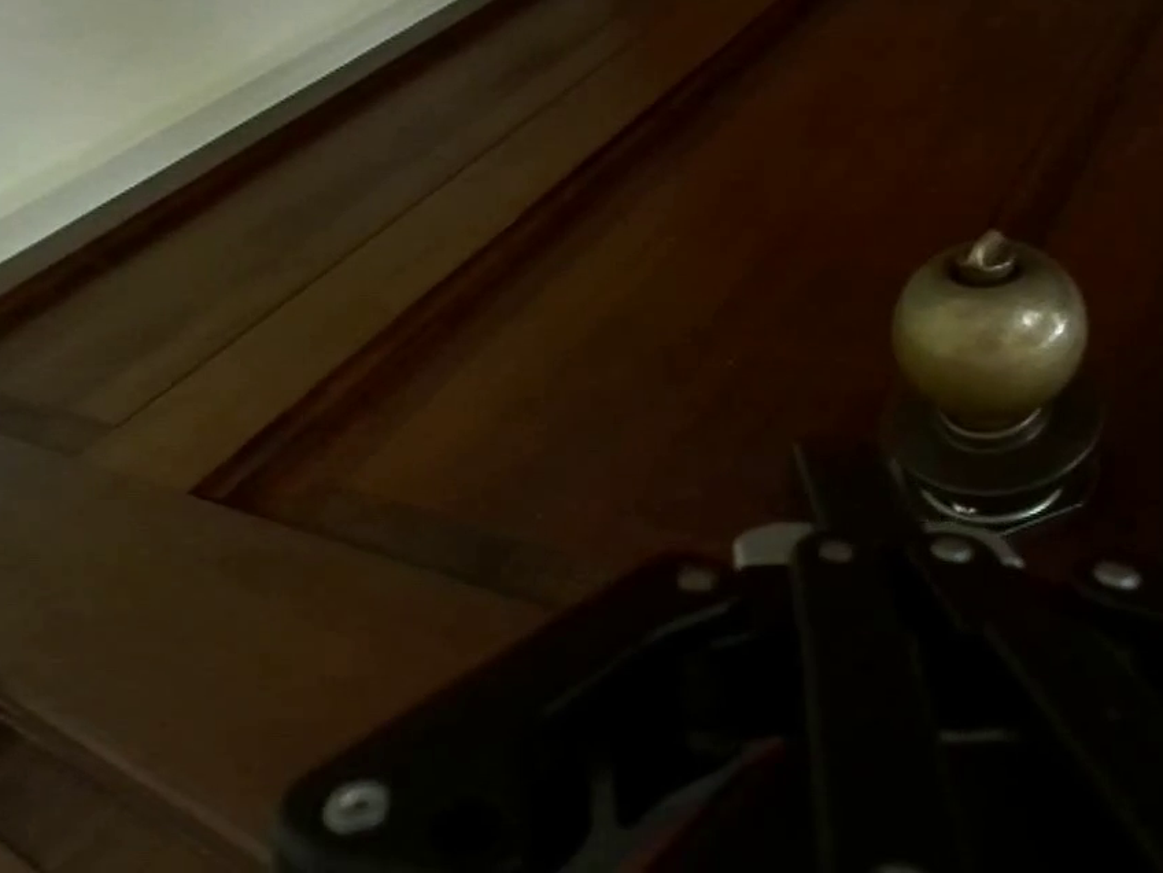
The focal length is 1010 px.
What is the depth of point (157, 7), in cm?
95.1
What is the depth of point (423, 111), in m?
0.877
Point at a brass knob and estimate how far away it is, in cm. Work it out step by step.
Pixel: (992, 312)
Edges: (920, 392), (1061, 267)
Span in the image = sqrt((1061 - 920)**2 + (392 - 267)**2) = 188 px
Actual span ~ 5.0 cm
Distance from the camera = focal length * actual span / span in the image = 1010 * 5.0 / 188 = 26.9 cm
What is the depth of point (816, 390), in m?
0.404
